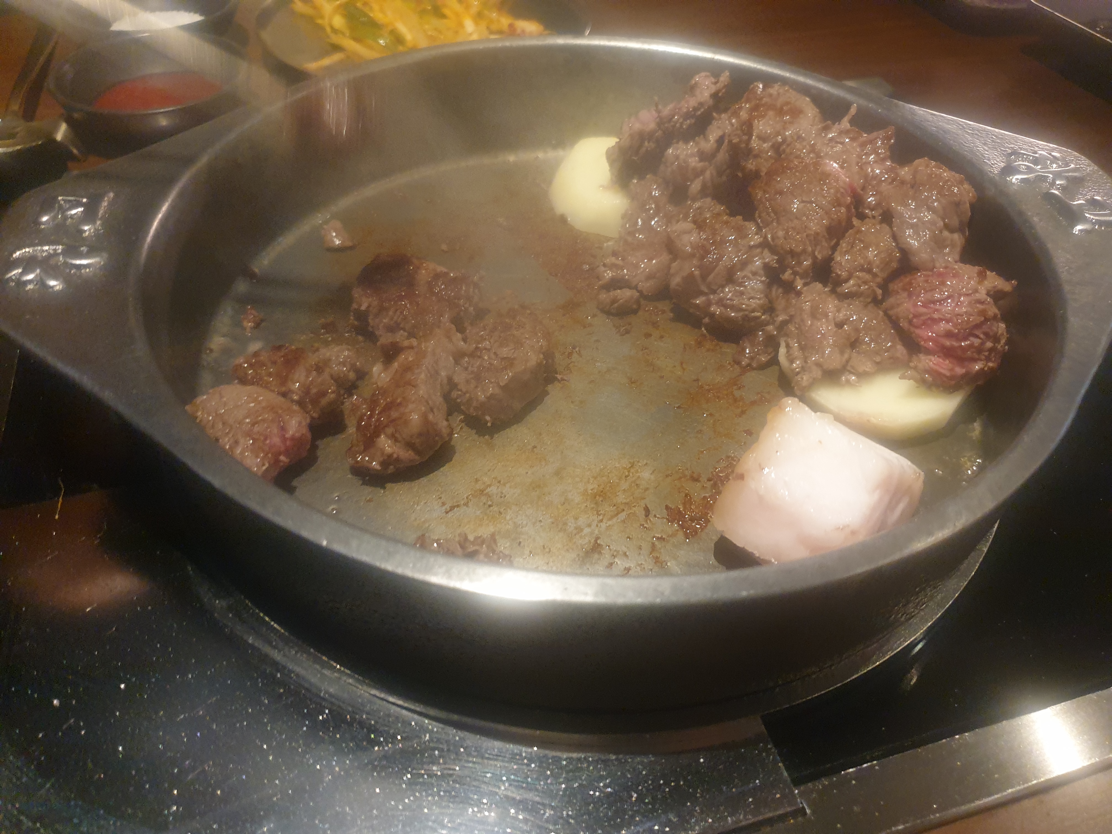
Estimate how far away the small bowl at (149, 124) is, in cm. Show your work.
Edge pixels: (79, 141), (223, 82)
True size ≈ 8.1 cm
Size in pixels = √((223 - 79)² + (141 - 82)²) = 156 px
Focal length ≈ 840 px
Distance = focal length × true size / size in pixels = 840 × 8.1 / 156 = 43.6 cm
